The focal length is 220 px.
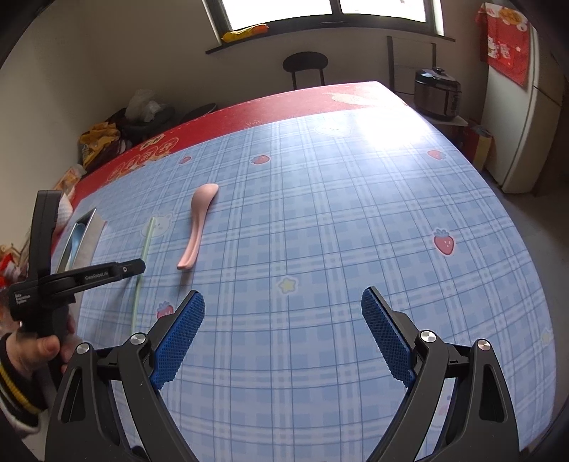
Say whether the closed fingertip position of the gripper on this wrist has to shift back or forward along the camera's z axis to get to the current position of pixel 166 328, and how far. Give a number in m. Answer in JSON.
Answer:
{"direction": "back", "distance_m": 0.053}

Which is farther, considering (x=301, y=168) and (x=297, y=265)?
(x=301, y=168)

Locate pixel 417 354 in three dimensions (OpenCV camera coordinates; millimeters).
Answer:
(50, 43, 60)

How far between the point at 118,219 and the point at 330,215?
385mm

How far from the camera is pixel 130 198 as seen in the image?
375 mm

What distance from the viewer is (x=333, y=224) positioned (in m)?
0.219

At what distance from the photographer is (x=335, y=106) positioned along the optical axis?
0.391 meters

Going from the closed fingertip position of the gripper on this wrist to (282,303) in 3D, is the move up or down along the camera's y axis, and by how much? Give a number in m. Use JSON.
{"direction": "down", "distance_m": 0.021}

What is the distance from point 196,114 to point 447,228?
1260 millimetres

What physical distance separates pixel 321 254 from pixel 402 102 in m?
0.420

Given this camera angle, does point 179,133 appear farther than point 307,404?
Yes

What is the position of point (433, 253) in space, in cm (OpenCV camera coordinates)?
(14.4, 1.6, 17.1)

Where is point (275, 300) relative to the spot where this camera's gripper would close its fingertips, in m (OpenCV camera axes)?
(-0.006, 0.019, 0.057)

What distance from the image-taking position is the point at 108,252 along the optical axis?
11.45 inches

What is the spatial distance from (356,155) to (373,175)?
48 millimetres

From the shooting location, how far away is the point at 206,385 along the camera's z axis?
14.9 centimetres

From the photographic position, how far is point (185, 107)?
110.2cm

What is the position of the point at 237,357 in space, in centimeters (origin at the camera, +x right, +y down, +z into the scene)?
(-3.6, 10.2, 16.1)

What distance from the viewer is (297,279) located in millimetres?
193

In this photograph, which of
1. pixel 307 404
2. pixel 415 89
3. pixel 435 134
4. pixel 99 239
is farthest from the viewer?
pixel 415 89

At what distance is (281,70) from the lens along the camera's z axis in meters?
0.979

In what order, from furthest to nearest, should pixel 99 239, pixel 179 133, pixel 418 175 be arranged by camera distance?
pixel 179 133 > pixel 99 239 > pixel 418 175

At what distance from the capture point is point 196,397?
0.143m

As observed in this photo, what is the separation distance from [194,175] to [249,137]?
12.7 cm

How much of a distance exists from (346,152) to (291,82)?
3.505 feet

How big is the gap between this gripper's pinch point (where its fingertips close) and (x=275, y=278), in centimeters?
7.0

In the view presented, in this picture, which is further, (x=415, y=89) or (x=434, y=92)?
(x=415, y=89)
